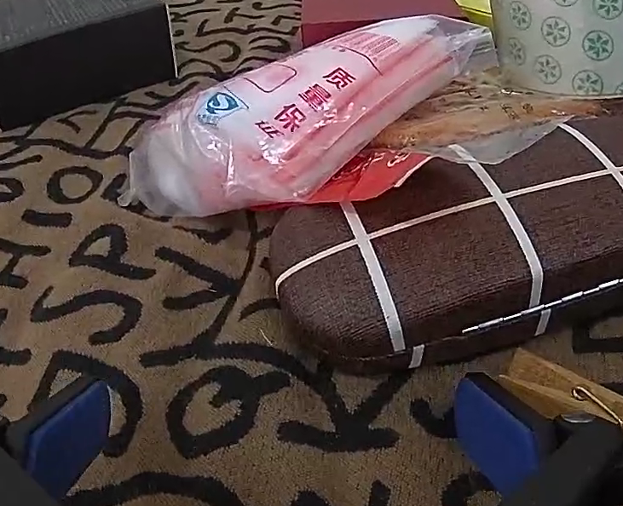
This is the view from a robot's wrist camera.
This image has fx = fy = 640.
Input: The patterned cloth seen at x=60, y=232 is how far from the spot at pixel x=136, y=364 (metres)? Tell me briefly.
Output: Around 0.069 m.
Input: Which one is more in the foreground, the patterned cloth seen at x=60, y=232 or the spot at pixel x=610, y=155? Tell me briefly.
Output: The spot at pixel x=610, y=155 is nearer.
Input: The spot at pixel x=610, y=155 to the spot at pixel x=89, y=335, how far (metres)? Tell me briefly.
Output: 0.146 m or so.
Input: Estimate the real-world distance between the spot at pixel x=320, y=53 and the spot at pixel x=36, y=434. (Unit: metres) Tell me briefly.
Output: Roughly 0.131 m in a straight line.
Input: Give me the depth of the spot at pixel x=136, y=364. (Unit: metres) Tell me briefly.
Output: The spot at pixel x=136, y=364 sits about 0.153 m away.
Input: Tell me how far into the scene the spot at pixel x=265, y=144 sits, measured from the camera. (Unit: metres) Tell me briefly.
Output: Around 0.162 m.
